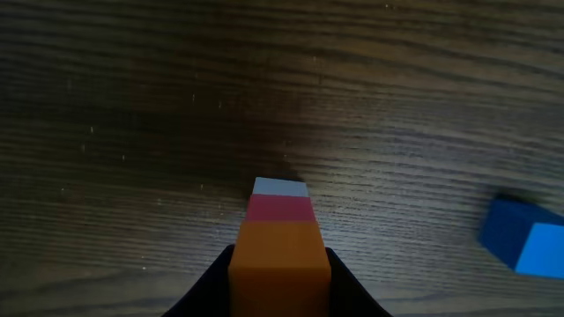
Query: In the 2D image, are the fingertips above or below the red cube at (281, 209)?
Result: Below
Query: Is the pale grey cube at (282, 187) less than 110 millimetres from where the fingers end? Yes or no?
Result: Yes
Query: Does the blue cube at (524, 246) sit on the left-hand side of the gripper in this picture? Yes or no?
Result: No
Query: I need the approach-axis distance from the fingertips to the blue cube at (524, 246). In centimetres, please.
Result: 3.4 centimetres
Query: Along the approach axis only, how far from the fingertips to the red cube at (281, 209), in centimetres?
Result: 1.6 centimetres
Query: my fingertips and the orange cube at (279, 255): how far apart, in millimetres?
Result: 22 millimetres
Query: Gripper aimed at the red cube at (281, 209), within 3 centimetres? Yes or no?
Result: Yes
